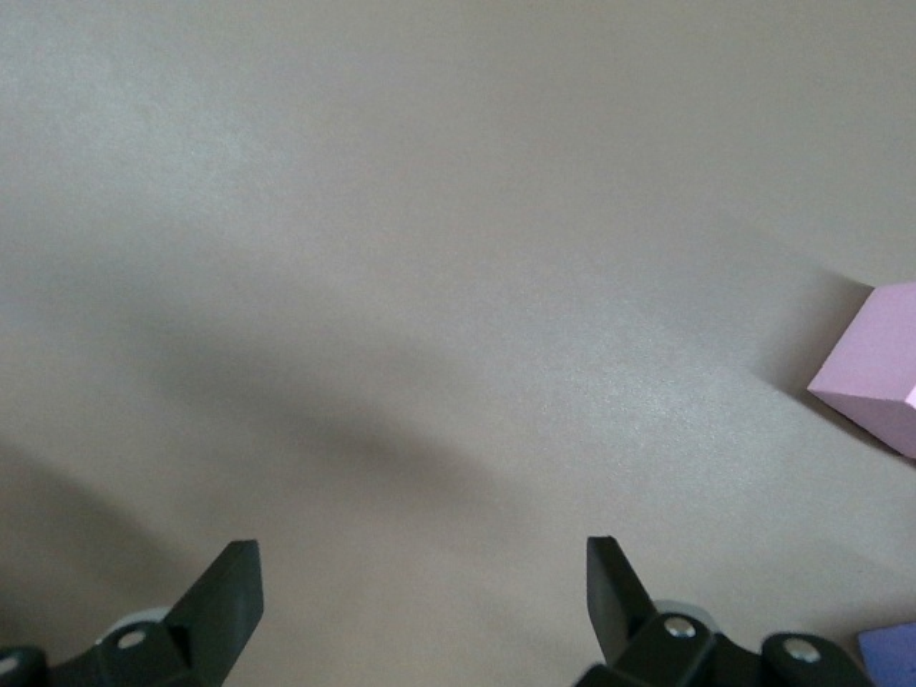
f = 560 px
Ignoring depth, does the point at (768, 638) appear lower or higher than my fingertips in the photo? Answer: lower
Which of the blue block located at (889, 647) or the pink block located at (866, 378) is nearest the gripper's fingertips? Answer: the pink block
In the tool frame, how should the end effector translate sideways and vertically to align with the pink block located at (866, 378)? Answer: 7.4 inches to the right, 1.4 inches up
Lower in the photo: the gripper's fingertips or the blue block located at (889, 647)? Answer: the blue block located at (889, 647)
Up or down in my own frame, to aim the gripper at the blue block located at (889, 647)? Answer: down
